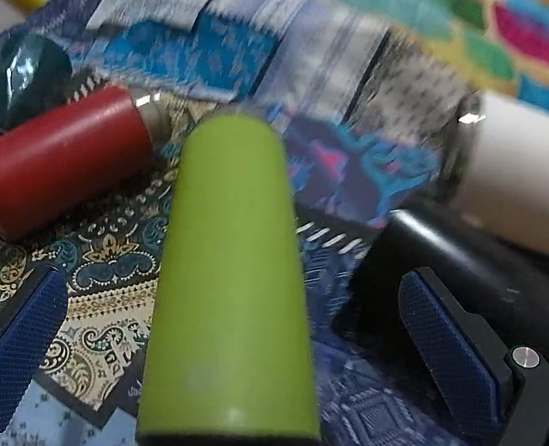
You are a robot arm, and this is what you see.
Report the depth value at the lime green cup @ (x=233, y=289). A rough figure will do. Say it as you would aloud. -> Fourteen centimetres
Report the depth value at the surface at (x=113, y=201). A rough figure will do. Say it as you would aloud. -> Twenty-four centimetres
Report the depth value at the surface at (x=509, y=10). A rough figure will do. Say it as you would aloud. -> Fifty-five centimetres
